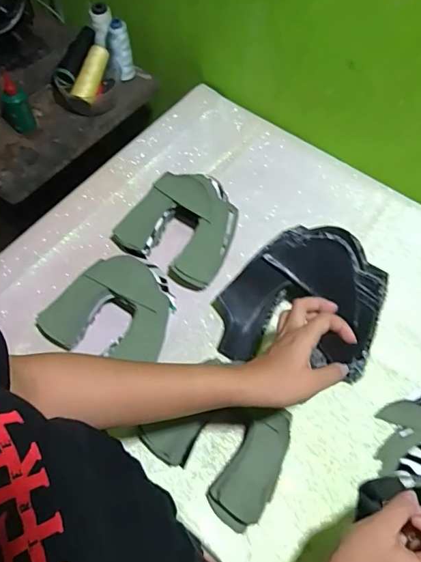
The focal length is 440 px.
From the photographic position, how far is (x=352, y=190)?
2.423ft

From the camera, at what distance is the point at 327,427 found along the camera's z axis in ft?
1.899

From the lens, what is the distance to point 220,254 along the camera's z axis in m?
0.648

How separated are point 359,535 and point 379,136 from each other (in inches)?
22.28

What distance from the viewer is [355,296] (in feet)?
1.863

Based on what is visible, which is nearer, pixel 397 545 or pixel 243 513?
pixel 397 545

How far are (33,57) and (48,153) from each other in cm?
25.1

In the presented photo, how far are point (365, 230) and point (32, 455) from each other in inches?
24.61

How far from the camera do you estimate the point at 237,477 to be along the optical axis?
20.30 inches

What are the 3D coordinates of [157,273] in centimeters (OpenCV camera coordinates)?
(-7.8, -1.2, 63.7)

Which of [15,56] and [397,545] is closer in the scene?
[397,545]

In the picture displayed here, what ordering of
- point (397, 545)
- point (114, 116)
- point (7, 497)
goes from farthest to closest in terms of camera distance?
point (114, 116), point (397, 545), point (7, 497)

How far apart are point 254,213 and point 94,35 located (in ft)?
1.482

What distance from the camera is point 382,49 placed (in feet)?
1.953

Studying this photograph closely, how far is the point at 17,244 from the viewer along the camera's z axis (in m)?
0.653

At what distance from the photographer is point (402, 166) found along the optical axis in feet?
2.368

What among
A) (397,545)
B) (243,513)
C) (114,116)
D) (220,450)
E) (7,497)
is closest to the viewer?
(7,497)

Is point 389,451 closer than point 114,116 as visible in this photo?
Yes

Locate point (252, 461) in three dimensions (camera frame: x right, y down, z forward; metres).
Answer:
(0.047, 0.207, 0.522)

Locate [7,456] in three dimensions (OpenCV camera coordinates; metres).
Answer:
(-0.095, 0.082, 0.205)

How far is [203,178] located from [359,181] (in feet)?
0.919

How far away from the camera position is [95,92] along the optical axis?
30.53 inches

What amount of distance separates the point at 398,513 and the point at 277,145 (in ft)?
1.961
